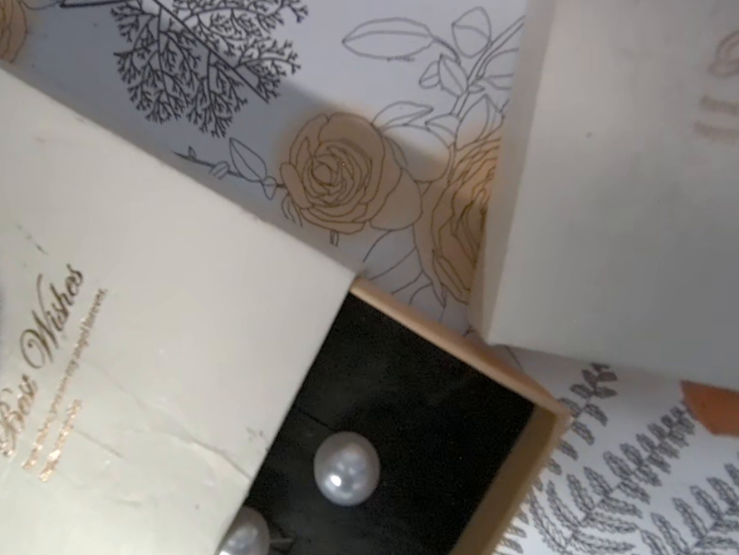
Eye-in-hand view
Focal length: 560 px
Prompt: Is the pearly round earring @ 345,457 small enough across to fit a 30 mm opening?
Response: Yes

Prompt: i need the depth for the pearly round earring @ 345,457
Roughly is fine.
Response: Approximately 118 mm

